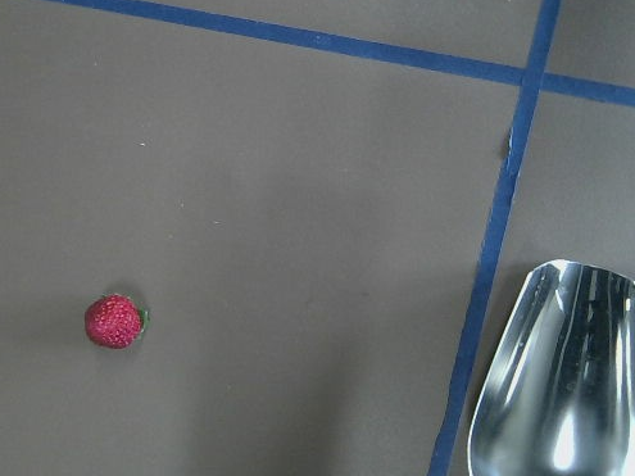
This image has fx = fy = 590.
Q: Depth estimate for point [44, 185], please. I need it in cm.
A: Depth: 36.5cm.
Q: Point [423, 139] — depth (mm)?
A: It's roughly 343mm from the lens.
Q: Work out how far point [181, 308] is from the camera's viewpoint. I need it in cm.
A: 35.4cm from the camera.
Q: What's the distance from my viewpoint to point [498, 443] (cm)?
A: Estimated at 31.6cm.
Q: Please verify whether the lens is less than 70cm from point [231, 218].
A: yes
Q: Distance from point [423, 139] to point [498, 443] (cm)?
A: About 17.1cm apart.
